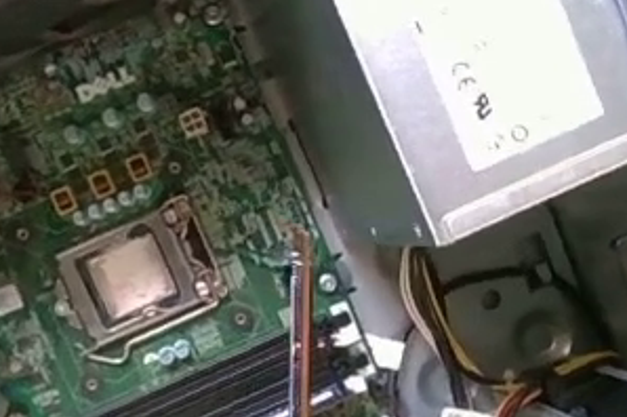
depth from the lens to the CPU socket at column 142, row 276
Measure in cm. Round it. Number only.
38

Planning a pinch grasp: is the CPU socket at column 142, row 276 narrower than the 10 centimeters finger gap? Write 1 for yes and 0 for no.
1

